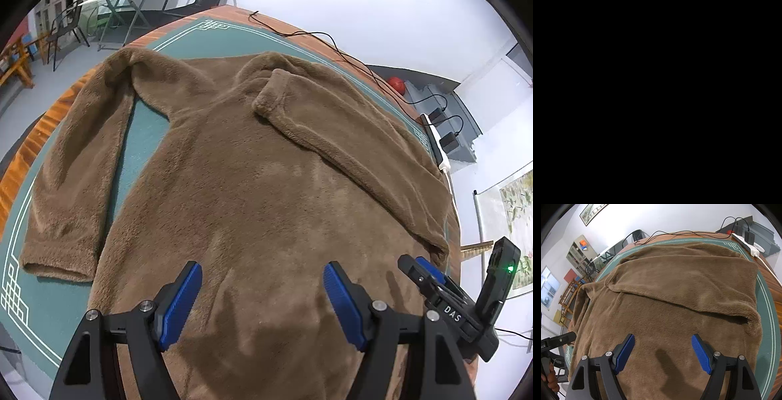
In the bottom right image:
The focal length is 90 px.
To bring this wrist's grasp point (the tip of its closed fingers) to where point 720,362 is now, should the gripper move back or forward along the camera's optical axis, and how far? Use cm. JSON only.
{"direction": "back", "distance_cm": 7.2}

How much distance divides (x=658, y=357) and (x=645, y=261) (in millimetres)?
255

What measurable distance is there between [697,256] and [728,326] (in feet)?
0.579

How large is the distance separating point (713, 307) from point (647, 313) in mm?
119

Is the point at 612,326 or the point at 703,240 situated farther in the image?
the point at 703,240

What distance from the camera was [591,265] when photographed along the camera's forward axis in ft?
6.055

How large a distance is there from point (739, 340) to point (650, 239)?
0.678 meters

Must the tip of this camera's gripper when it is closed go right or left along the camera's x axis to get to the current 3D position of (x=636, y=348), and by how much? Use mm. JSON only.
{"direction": "left", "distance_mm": 48}

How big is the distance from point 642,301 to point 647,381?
162 mm

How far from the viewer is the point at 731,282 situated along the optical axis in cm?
13.7

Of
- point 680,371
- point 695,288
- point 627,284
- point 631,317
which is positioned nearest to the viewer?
point 680,371

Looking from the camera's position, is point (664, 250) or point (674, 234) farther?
point (674, 234)

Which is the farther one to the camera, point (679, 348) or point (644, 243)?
point (644, 243)

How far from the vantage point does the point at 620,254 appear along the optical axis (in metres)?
0.503

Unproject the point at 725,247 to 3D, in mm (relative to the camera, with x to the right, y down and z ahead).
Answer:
(186, -187, 180)

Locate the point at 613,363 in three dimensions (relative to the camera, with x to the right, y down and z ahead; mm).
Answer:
(-42, 46, 62)

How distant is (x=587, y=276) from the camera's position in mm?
2082

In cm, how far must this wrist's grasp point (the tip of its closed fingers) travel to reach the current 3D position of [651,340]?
3.2

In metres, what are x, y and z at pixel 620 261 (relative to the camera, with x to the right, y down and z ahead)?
(-0.177, -0.203, 0.319)

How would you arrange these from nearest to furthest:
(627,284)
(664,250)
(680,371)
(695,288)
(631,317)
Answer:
(680,371) < (695,288) < (631,317) < (627,284) < (664,250)

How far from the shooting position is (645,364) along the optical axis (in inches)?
5.23

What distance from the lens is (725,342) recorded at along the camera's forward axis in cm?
11.2

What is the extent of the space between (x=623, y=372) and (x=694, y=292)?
196mm

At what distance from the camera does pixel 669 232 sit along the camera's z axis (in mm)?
1347

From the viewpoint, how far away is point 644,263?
0.251 metres

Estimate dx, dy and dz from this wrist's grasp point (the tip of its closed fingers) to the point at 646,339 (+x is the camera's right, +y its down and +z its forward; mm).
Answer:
(-30, 13, 25)

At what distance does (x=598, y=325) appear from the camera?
0.688ft
